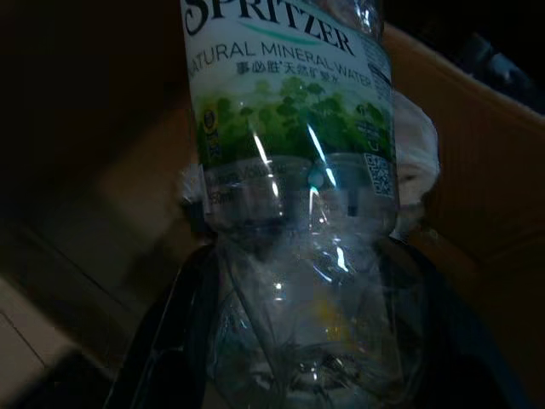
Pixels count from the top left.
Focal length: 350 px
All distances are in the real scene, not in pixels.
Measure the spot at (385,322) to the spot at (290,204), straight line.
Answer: 37 mm.
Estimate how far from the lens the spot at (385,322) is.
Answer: 84 mm.
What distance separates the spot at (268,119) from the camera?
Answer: 77 mm.
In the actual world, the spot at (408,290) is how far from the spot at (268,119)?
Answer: 53 mm.
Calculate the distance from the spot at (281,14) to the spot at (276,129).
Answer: 30 mm.
